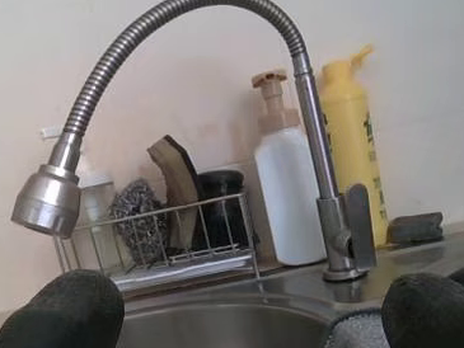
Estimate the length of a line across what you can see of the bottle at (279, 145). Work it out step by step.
Physical size ~ 18.6 cm
Edges: (264, 72), (305, 263)
Size in pixels = sqrt((305 - 264)**2 + (263 - 72)**2) = 195 px
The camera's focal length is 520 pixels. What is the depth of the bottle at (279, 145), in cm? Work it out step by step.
Distance = focal length * physical size / size in pixels = 520 * 18.6 / 195 = 49.6 cm
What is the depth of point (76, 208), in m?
0.335
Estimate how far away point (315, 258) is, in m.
0.496
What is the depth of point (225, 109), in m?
0.543
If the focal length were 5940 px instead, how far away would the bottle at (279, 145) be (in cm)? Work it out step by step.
Distance = focal length * physical size / size in pixels = 5940 * 18.6 / 195 = 566.6 cm
